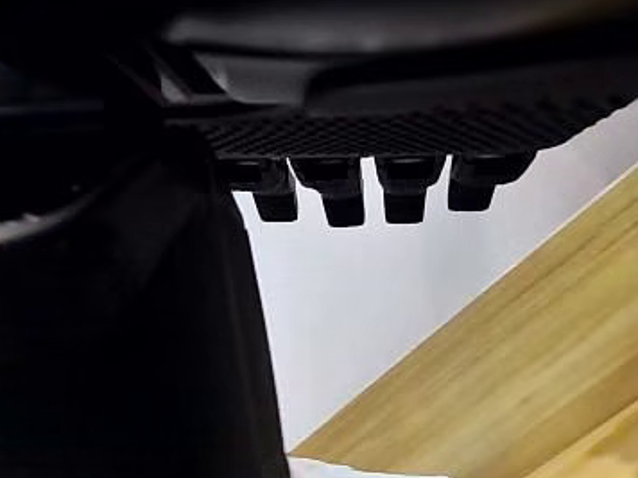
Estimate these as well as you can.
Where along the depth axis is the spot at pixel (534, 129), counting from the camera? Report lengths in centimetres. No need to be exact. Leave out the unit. 7
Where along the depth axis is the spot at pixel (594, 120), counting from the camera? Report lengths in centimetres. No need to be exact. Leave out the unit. 7
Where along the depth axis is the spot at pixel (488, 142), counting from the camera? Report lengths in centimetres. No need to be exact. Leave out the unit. 8
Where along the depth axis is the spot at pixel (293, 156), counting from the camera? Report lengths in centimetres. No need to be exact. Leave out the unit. 8
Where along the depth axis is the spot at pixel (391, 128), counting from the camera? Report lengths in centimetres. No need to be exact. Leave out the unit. 7
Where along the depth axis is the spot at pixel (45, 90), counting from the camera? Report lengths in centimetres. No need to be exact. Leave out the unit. 5
